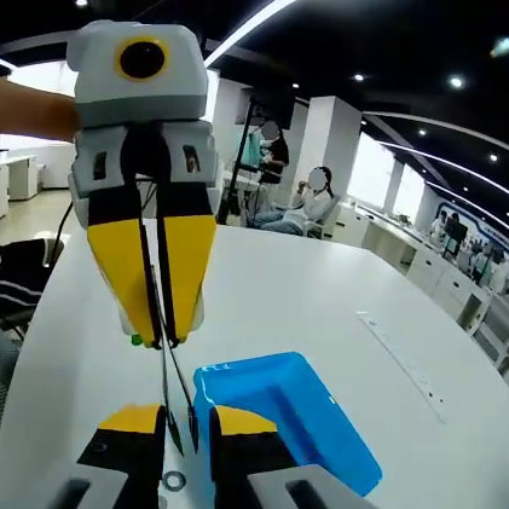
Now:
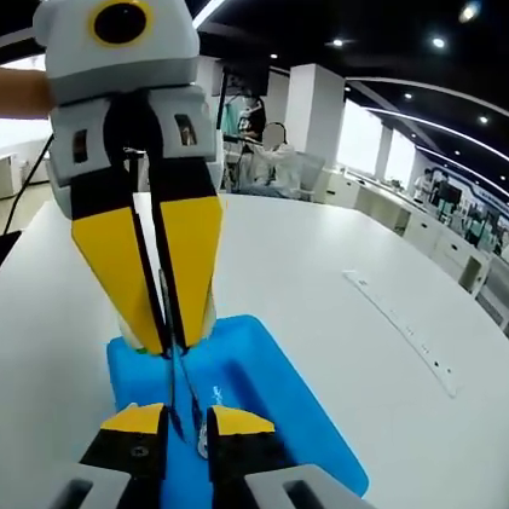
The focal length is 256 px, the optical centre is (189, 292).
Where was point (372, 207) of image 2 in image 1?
[379, 242]
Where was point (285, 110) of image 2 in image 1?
[302, 141]
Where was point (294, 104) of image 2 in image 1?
[311, 135]
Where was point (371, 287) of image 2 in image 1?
[378, 326]
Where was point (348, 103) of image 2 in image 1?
[363, 136]
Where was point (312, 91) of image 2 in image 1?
[330, 123]
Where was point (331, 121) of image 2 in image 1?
[346, 154]
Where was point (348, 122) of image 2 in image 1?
[361, 155]
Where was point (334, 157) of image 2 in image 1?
[346, 190]
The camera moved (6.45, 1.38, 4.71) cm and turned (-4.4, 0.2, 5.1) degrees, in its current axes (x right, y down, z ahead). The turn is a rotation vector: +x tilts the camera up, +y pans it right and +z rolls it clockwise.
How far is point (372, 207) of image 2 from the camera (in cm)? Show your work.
Same point in image 1: (379, 242)
Lens distortion: too large to triangulate
Depth by eye ≈ 229.1 cm
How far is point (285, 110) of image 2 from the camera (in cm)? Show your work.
Same point in image 1: (302, 141)
Lens distortion: too large to triangulate
Depth by eye ≈ 327.4 cm
